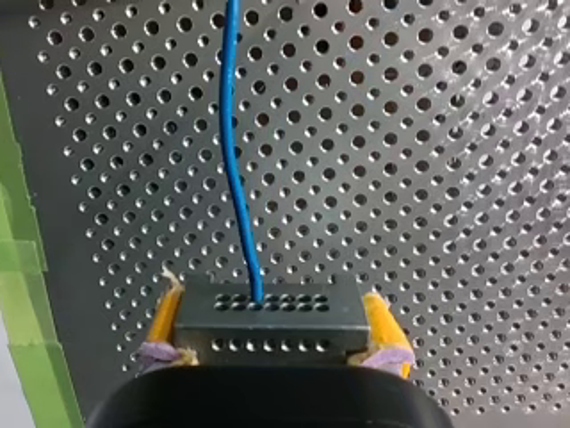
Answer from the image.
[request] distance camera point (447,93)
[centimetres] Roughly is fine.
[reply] 34
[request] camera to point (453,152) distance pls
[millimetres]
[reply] 352
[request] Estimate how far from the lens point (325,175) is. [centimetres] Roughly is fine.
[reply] 36
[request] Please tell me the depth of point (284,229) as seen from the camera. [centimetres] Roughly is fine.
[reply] 38
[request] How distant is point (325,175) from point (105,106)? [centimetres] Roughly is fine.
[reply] 15
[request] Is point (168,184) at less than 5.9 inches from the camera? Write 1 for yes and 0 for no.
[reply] 0
